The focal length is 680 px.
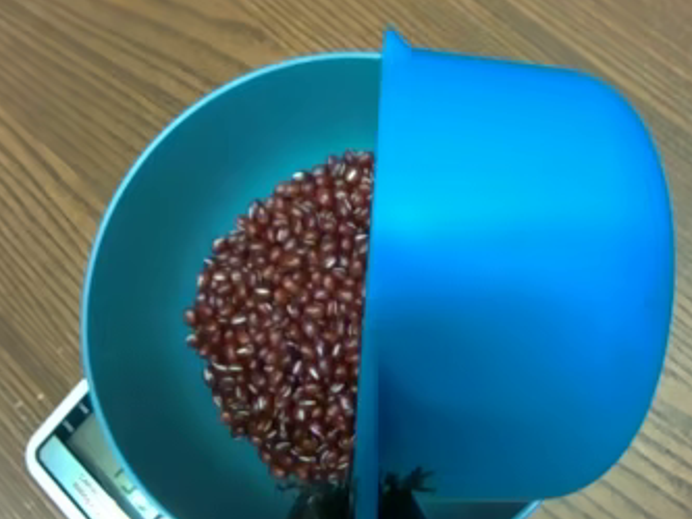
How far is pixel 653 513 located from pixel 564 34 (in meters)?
0.226

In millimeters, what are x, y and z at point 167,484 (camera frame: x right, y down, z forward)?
(-55, 70, 210)

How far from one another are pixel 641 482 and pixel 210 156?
221mm

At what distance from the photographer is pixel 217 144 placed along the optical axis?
0.799 feet

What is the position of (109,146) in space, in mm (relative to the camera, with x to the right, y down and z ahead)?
(-118, -57, 342)

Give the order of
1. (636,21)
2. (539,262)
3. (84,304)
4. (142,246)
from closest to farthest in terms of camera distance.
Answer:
(539,262) → (84,304) → (142,246) → (636,21)

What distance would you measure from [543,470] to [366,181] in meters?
0.171

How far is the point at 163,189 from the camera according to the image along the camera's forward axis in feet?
0.780

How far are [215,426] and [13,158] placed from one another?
0.190 meters

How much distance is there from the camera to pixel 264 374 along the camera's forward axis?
0.252 m

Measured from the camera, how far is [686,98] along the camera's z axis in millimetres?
314

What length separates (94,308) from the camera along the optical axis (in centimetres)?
21.9

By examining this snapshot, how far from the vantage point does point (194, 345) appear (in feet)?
0.859

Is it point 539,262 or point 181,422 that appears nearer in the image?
point 539,262

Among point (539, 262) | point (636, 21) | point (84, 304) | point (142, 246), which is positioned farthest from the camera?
point (636, 21)

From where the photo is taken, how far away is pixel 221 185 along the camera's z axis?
259 millimetres

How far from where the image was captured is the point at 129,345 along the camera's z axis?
0.761 feet

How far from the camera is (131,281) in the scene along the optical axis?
0.773ft

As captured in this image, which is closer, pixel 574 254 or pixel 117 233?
pixel 574 254

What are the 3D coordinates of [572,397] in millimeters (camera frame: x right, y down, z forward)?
(36, 22, 105)

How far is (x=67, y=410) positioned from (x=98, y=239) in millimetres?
113

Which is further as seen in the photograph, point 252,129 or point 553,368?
point 252,129

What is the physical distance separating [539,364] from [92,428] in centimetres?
24.3
